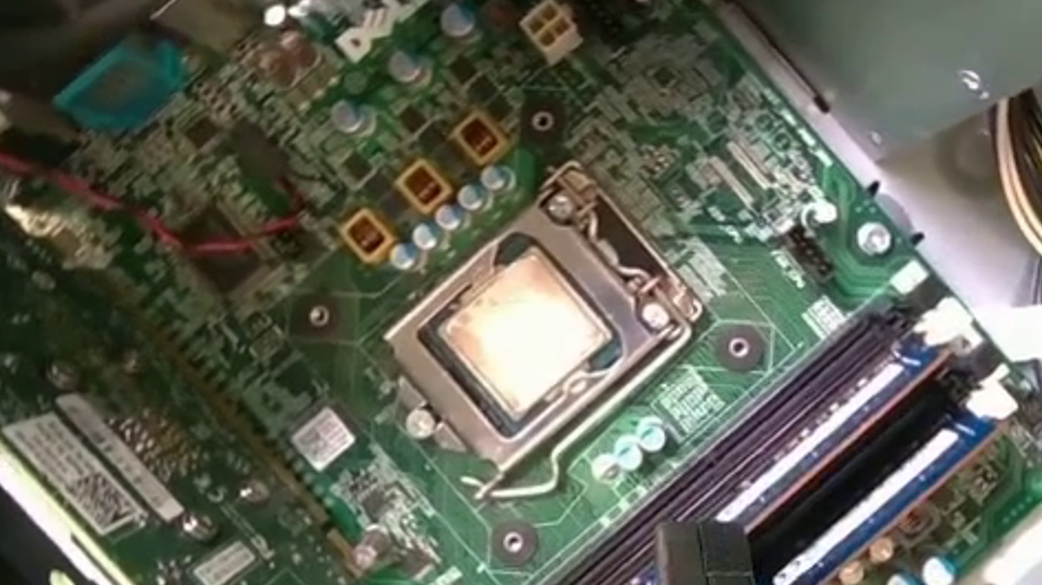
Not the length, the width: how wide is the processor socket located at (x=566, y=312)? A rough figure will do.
Measured across, the processor socket located at (x=566, y=312) comes to 70 mm.
